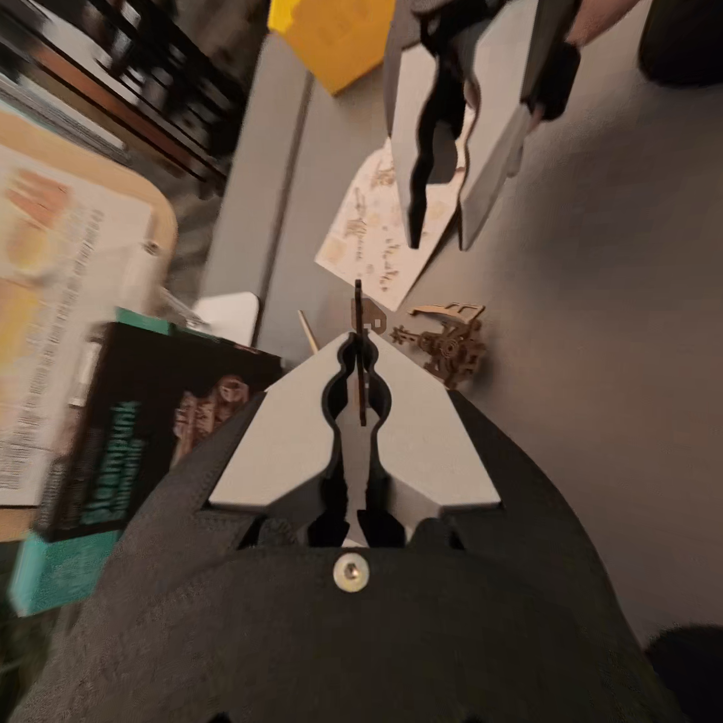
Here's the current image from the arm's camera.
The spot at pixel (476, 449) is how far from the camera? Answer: Approx. 7.6 cm
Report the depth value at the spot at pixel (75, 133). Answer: Approx. 319.9 cm
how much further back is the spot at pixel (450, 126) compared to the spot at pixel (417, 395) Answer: Approx. 9.6 cm
